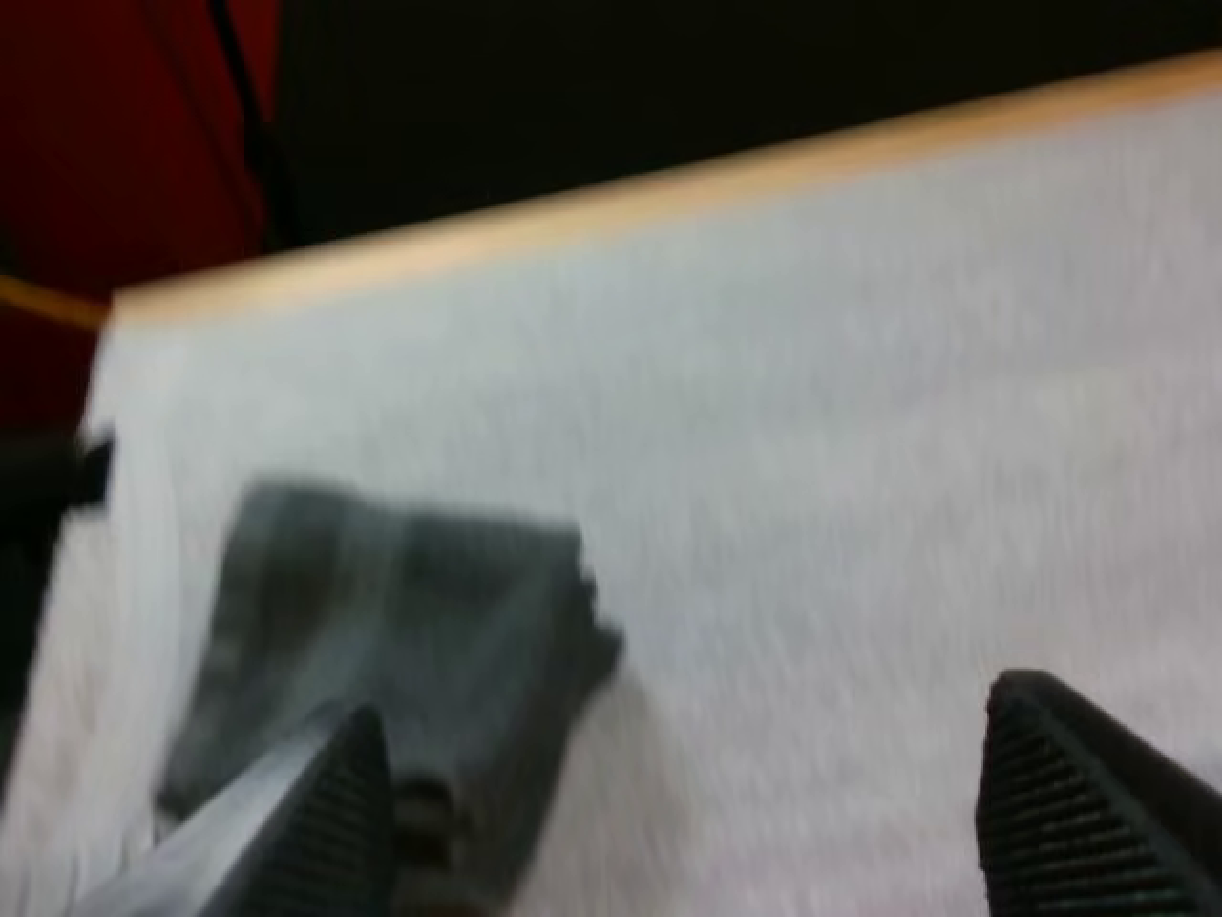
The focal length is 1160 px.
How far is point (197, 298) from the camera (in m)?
0.806
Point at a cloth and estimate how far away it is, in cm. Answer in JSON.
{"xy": [451, 621], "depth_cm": 46.3}
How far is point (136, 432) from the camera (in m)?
0.699
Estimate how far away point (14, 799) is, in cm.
50.6
